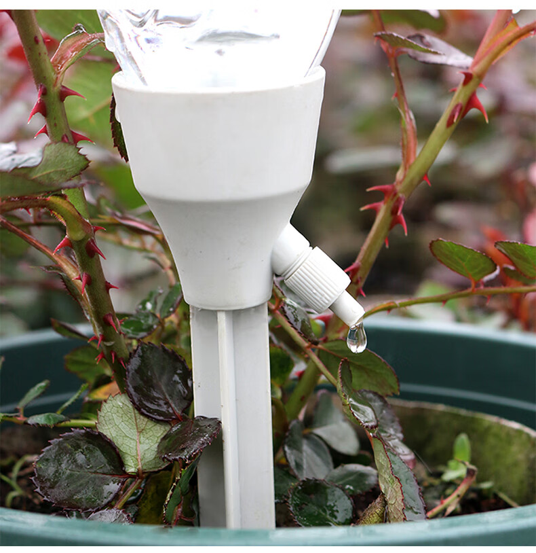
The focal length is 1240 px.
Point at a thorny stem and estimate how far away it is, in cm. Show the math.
Location: (49, 89)
Endpoints: (23, 9), (86, 217)
Apparent span = √((86 - 23)² + (217 - 9)²) = 217 px
Physical span ≈ 4.0 cm
Distance from the camera = focal length · physical span / apparent span = 1240 · 4.0 / 217 = 22.9 cm
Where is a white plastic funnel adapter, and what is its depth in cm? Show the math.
Location: (222, 177)
Endpoints: (218, 90), (228, 308)
Apparent span = √((228 - 218)² + (308 - 90)²) = 218 px
Physical span ≈ 3.7 cm
Distance from the camera = focal length · physical span / apparent span = 1240 · 3.7 / 218 = 21.0 cm
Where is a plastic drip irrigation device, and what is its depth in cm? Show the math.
Location: (229, 206)
Endpoints: (217, 11), (254, 524)
Apparent span = √((254 - 217)² + (524 - 11)²) = 514 px
Physical span ≈ 9.1 cm
Distance from the camera = focal length · physical span / apparent span = 1240 · 9.1 / 514 = 22.0 cm
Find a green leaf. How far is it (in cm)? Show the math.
Location: (79, 471)
Endpoints: (35, 475), (123, 467)
Apparent span = √((123 - 35)² + (475 - 467)²) = 88 px
Physical span ≈ 1.7 cm
Distance from the camera = focal length · physical span / apparent span = 1240 · 1.7 / 88 = 24.0 cm
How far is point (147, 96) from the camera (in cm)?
20.8
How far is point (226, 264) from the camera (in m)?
0.221
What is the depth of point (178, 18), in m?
0.221
